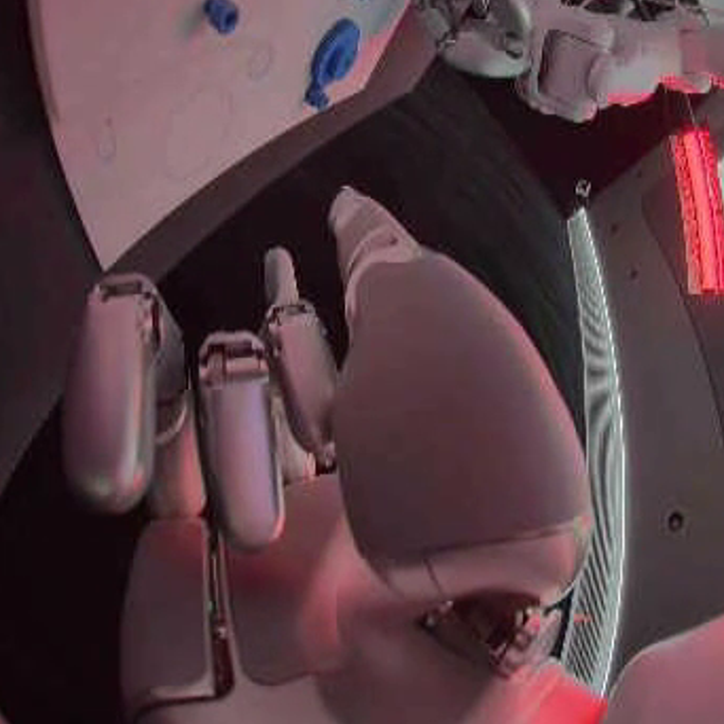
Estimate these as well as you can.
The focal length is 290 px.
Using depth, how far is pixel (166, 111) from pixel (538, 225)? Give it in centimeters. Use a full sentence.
Measured point to point, pixel (166, 111) and pixel (538, 225) are 225.9 cm apart.
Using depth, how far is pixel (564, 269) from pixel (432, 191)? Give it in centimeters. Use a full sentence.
Measured point to point, pixel (564, 269) and pixel (432, 191) are 135.2 cm apart.
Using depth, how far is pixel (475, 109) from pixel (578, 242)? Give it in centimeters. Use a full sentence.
Measured point to point, pixel (475, 109) and pixel (578, 242) are 128.3 cm apart.
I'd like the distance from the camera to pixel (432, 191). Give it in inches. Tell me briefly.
The camera sees pixel (432, 191) at a depth of 48.1 in.
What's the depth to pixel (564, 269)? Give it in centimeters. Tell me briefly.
The camera sees pixel (564, 269) at a depth of 180.3 cm.
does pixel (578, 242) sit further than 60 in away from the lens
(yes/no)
yes
